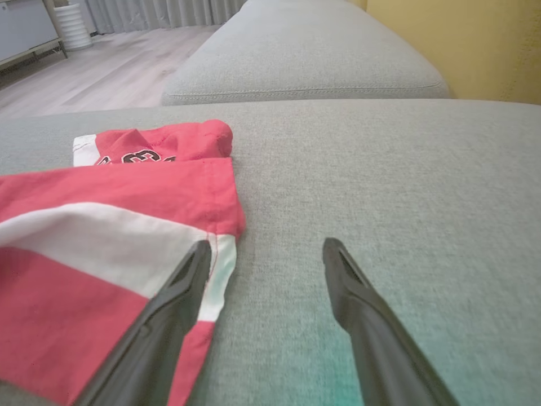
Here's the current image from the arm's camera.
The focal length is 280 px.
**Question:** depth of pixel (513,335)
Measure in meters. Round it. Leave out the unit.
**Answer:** 0.12

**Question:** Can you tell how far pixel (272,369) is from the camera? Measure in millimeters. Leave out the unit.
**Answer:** 110

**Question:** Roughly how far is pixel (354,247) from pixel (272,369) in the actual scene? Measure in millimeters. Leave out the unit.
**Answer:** 78

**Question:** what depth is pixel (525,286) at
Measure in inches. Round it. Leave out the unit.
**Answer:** 5

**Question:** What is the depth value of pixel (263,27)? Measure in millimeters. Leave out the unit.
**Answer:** 781

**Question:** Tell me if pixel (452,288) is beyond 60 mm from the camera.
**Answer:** yes

